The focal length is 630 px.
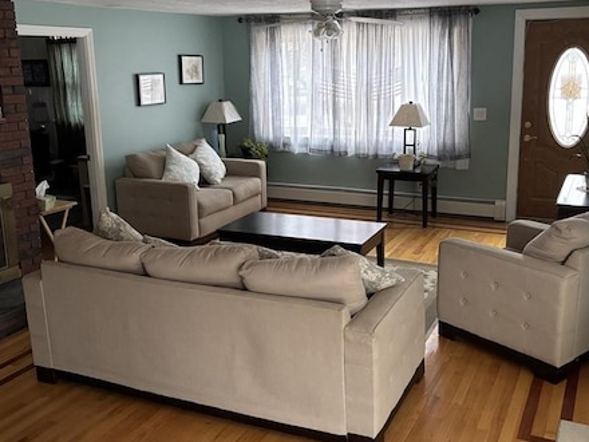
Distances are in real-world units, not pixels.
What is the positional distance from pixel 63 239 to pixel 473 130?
15.1 feet

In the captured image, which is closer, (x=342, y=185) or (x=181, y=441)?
(x=181, y=441)

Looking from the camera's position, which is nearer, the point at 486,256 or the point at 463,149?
the point at 486,256

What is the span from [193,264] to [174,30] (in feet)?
14.9

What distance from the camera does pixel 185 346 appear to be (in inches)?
123

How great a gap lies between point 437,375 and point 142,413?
160 centimetres

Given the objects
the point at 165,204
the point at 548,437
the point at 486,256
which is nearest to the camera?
the point at 548,437

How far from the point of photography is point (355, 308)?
9.62ft

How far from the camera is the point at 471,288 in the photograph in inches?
147

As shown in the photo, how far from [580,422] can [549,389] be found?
0.31m

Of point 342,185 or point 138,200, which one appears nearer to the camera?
point 138,200

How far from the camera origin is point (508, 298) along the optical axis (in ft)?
11.5

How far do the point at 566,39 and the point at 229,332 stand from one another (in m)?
4.84

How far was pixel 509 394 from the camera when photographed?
11.0ft

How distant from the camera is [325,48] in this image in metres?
7.12

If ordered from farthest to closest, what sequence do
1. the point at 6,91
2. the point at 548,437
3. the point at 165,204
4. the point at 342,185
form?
the point at 342,185 > the point at 165,204 > the point at 6,91 > the point at 548,437

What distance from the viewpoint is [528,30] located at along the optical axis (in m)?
6.21

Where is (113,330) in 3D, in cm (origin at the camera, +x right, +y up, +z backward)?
(-93, -56, -330)

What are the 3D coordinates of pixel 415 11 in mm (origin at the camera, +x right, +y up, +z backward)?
(1273, 2201, -6548)

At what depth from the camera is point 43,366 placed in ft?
11.8

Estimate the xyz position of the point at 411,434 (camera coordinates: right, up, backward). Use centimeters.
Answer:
(56, -101, -304)

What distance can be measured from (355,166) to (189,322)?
4644 millimetres

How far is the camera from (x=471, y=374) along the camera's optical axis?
11.7 feet
